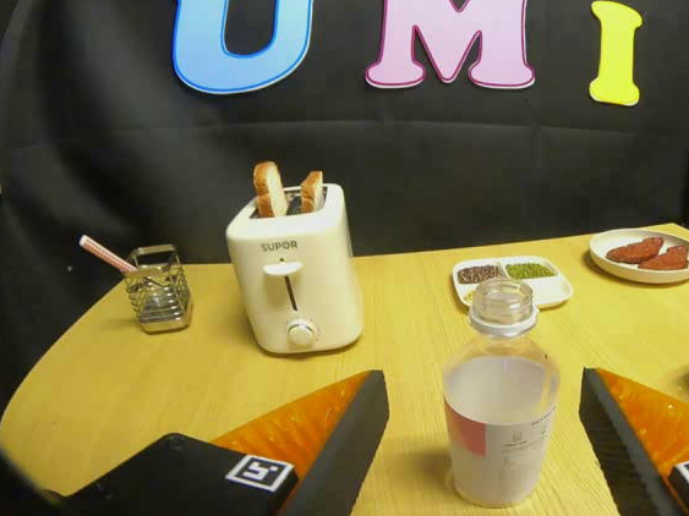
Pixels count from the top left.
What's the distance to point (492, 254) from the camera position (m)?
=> 0.632
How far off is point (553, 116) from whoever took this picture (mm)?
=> 700
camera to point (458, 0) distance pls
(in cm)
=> 60.7
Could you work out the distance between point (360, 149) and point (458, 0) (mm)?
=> 394
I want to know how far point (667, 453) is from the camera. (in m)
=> 0.066
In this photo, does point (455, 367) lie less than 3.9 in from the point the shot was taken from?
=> no
